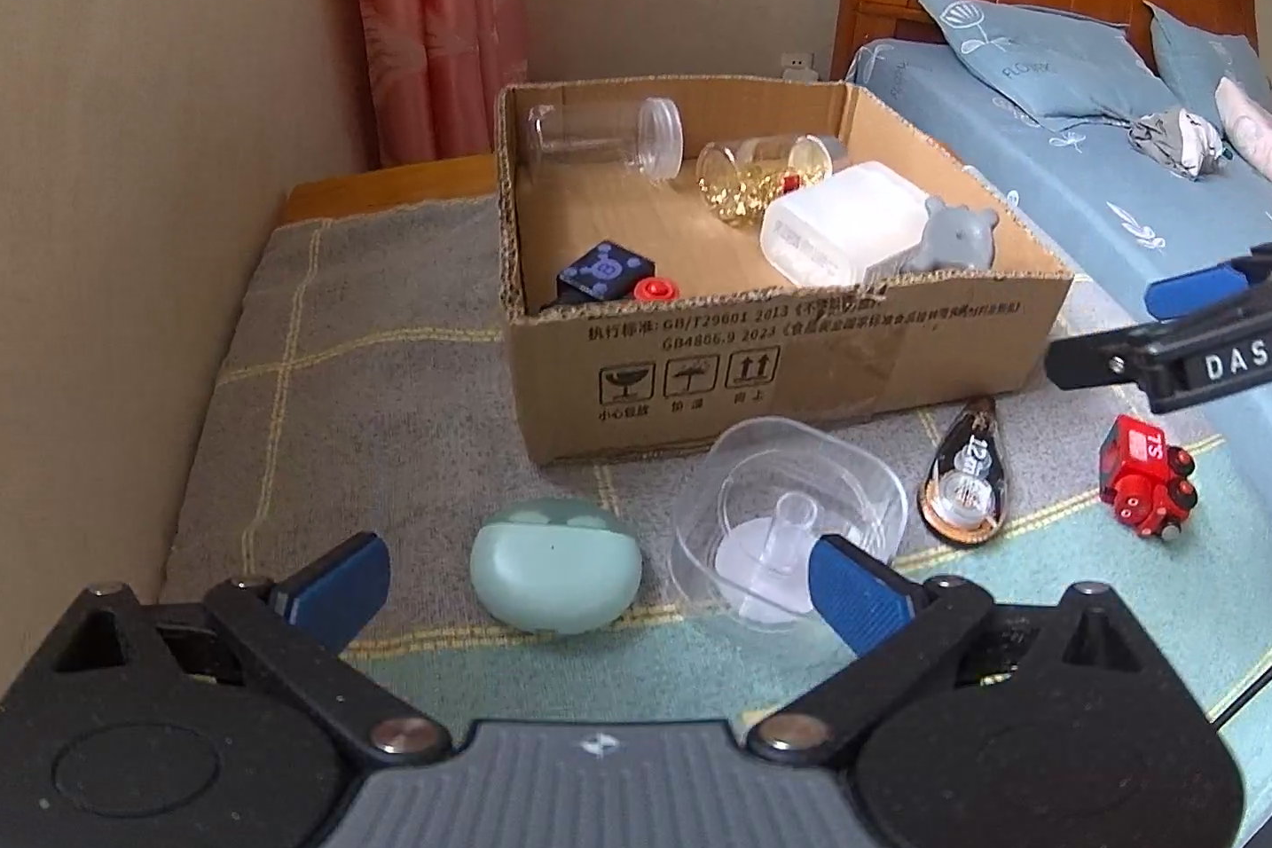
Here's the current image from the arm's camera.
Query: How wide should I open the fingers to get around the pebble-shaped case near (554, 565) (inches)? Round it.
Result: ~2 inches
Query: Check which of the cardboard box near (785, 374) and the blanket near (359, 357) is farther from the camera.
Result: the blanket
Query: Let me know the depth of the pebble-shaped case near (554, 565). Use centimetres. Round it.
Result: ~22 centimetres
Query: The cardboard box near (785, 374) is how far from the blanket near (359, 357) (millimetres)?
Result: ~201 millimetres
